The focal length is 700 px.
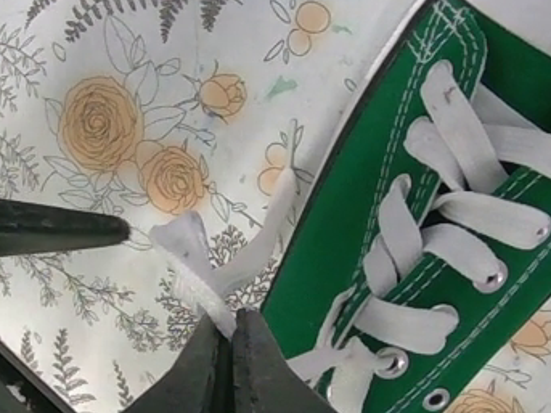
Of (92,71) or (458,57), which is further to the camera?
(92,71)

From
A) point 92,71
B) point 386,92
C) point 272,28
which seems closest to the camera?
point 386,92

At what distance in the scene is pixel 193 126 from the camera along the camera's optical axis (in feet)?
0.900

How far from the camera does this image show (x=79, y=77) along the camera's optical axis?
289 millimetres

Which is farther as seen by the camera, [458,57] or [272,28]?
[272,28]

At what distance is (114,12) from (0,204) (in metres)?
0.133

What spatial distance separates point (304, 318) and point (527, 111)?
91mm

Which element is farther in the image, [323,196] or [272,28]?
[272,28]

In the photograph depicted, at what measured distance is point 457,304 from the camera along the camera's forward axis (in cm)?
18.8

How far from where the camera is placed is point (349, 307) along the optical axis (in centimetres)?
18.9

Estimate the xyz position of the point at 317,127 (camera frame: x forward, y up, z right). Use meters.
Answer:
(0.258, 0.029, 0.015)

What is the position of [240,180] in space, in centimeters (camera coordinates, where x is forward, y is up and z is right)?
(27.0, 1.0, -1.4)

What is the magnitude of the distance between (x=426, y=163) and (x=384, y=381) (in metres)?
0.061

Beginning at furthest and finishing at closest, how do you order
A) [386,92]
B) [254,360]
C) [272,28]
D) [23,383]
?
1. [23,383]
2. [272,28]
3. [386,92]
4. [254,360]

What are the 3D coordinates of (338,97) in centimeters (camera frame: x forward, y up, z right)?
(25.5, 3.9, 2.2)

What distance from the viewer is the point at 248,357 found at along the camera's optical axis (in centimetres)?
10.9

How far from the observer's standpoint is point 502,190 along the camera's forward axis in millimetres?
184

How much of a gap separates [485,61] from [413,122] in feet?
0.082

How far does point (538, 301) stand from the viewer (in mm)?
202

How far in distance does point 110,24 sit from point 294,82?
0.271 ft

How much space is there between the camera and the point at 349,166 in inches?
8.78

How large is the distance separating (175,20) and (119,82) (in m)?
0.035

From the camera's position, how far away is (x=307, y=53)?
0.843 feet
